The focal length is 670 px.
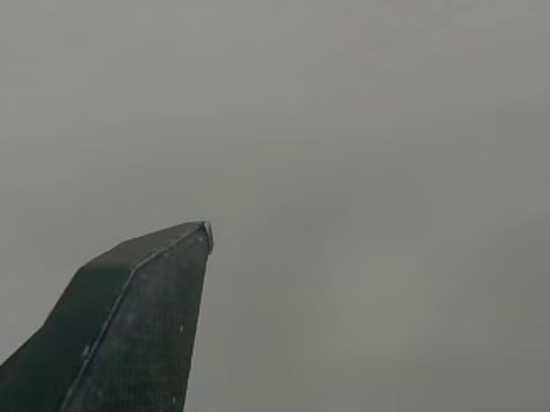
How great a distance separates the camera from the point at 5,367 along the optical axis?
6.6 centimetres

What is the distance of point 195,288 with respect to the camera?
9.7 centimetres

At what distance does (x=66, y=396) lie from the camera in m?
0.061

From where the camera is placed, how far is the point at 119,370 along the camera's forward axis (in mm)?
68

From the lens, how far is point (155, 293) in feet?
0.260

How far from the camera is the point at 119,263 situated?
3.00 inches
